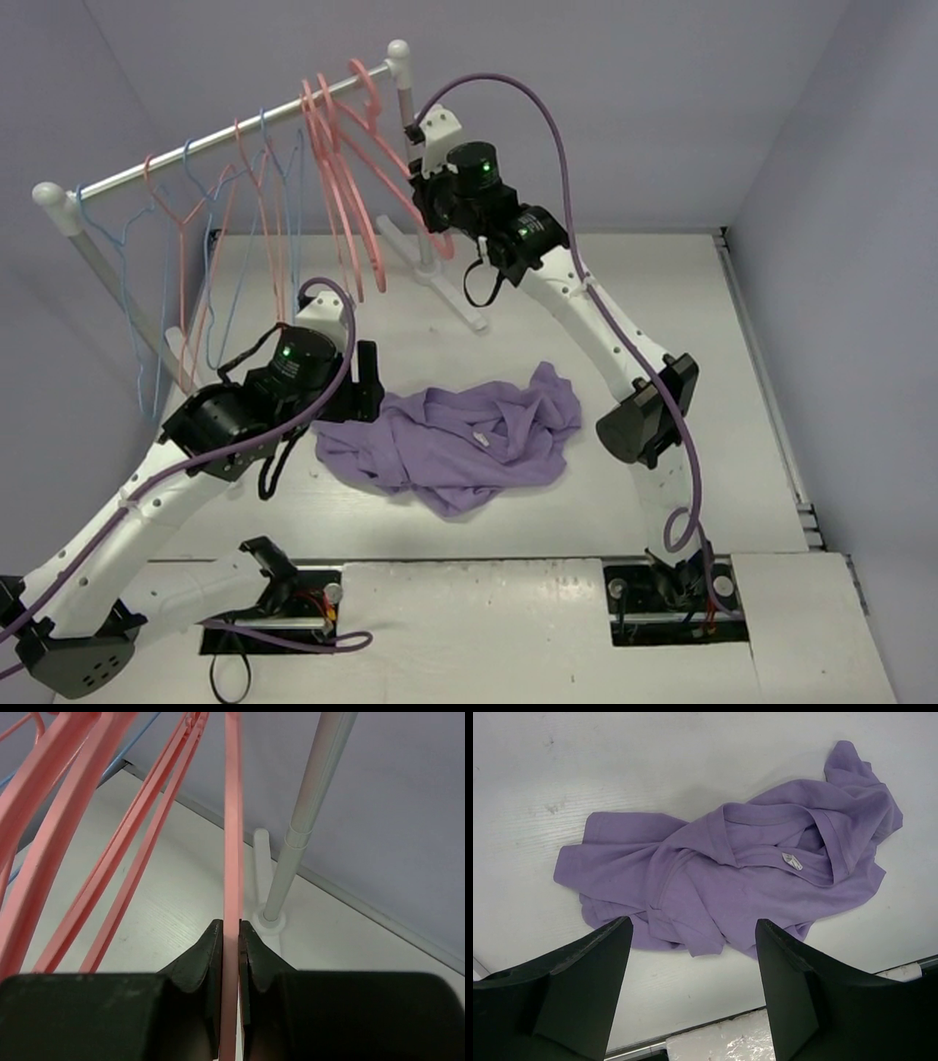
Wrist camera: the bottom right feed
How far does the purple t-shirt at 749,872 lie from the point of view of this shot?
34.1 cm
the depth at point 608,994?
11.6 cm
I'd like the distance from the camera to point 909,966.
44.1 cm
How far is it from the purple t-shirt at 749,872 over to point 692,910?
8.7 cm
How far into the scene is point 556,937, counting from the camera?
36.3 cm
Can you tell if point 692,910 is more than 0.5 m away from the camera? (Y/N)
N
